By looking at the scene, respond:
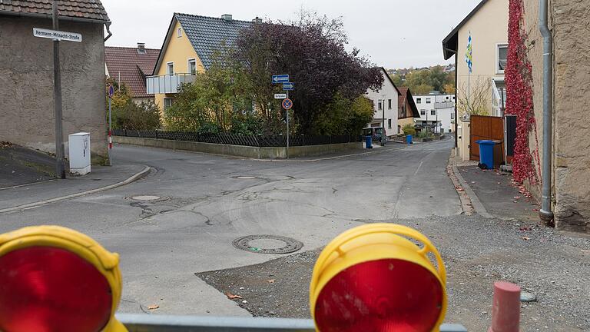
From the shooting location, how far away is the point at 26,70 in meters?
17.6

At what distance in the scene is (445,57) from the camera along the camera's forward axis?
116 feet

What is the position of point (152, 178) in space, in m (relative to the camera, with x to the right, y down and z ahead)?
(-4.22, 0.38, 16.22)

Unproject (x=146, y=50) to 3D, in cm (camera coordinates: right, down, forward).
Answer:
(-1491, -1159, 5497)

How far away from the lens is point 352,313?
5.24ft

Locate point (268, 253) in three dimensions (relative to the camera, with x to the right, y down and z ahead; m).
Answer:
(-0.35, 1.14, 7.19)

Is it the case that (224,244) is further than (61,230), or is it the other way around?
(224,244)

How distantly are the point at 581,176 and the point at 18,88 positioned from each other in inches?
641

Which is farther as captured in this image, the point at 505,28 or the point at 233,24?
the point at 233,24

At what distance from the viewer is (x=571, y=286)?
226 inches

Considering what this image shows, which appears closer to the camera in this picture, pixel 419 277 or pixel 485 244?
pixel 419 277

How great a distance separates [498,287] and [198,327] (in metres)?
1.16

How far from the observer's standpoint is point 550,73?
28.3 ft

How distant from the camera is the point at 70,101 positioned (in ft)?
61.1

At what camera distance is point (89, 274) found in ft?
5.07

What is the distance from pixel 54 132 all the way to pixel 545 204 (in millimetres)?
15378

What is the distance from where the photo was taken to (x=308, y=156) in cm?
2838

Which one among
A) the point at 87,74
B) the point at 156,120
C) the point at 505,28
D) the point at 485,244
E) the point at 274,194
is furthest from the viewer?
the point at 156,120

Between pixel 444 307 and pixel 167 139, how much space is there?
104 feet

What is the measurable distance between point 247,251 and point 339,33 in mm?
24235

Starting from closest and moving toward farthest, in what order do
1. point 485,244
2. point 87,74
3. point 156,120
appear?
point 485,244 < point 87,74 < point 156,120

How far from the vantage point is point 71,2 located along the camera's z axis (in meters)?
18.3

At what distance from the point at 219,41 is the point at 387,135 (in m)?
34.0
